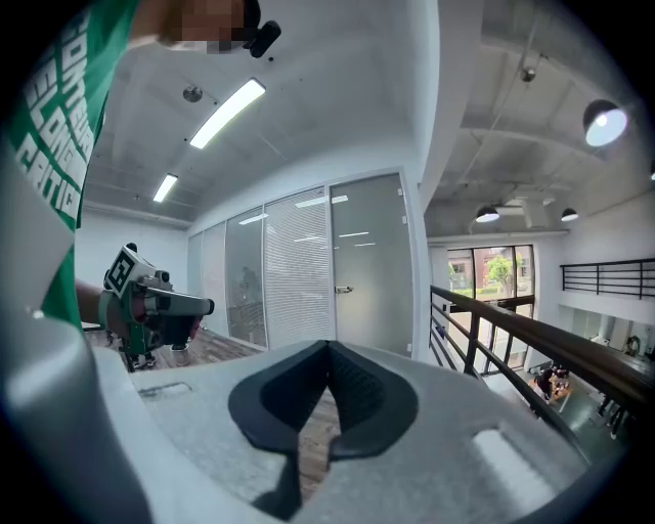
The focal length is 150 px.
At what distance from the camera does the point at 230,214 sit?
256.0 cm

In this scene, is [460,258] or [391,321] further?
[460,258]

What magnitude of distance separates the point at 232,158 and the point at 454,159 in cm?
441.7

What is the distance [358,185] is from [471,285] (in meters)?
4.41

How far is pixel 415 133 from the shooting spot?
4.212 feet

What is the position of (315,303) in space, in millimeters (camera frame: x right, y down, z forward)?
(-178, 504, 1811)

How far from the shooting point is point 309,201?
6.286 feet

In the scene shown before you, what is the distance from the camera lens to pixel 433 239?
3569 mm

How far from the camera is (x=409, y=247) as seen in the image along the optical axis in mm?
1448

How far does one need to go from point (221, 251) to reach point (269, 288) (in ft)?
4.80

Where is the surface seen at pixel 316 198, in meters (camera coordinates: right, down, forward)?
(-0.176, -0.805, 1.876)

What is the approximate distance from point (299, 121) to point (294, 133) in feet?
0.85

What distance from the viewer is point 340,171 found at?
1745 millimetres

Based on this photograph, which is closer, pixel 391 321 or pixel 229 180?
pixel 391 321

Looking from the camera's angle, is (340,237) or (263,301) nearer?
(340,237)

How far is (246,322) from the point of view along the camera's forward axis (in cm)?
225.7

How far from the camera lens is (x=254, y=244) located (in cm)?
225.2

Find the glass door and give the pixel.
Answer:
[368, 266]
